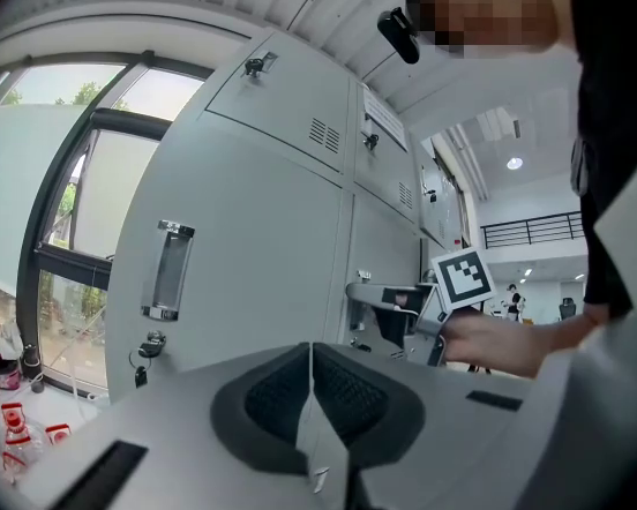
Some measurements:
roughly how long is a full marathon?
about 42.2 km
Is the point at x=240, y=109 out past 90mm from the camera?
yep
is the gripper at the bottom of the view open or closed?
closed
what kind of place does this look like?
indoor room with metal cabinets
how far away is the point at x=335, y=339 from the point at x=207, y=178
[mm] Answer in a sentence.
My estimate is 304mm.
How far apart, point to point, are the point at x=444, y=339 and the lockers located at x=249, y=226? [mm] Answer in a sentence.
I get 288mm.
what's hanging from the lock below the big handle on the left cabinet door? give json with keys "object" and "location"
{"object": "key", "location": "hanging from the lock below the handle"}
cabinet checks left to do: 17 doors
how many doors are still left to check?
17 doors
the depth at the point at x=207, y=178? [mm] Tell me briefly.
185mm.
